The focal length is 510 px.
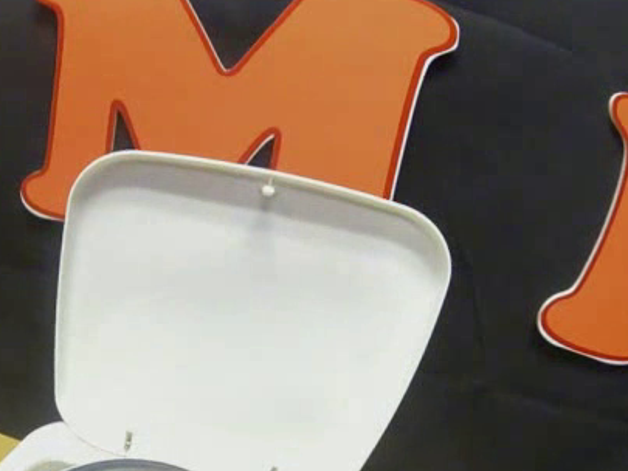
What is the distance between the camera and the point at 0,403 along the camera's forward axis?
19.90 inches

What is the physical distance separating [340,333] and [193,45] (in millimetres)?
283

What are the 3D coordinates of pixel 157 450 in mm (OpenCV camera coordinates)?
(-94, 154, 275)

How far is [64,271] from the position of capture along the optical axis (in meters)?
0.241

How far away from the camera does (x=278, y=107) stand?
38.8 centimetres

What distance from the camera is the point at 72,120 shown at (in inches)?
15.54

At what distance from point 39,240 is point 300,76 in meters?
0.303

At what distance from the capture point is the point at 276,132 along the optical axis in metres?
0.393

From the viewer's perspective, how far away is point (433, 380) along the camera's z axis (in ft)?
1.540

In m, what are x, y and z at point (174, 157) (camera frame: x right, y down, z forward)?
(-0.060, -0.041, 0.217)

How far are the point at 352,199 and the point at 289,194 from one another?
2.9cm

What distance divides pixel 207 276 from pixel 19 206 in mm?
296

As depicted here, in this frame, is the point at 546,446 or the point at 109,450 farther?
the point at 546,446

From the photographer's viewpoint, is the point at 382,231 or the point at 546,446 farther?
the point at 546,446

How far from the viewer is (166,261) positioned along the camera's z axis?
24.1 centimetres

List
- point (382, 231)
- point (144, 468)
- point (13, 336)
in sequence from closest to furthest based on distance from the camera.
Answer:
point (144, 468), point (382, 231), point (13, 336)

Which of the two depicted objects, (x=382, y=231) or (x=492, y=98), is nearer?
(x=382, y=231)

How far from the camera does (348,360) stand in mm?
259

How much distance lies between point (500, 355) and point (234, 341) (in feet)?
1.027

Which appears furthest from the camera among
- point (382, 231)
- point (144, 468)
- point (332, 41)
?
point (332, 41)

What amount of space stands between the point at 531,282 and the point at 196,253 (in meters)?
0.329

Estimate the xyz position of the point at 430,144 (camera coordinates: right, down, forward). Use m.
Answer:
(0.100, -0.087, 0.401)

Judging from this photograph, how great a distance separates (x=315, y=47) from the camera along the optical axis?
37.5cm
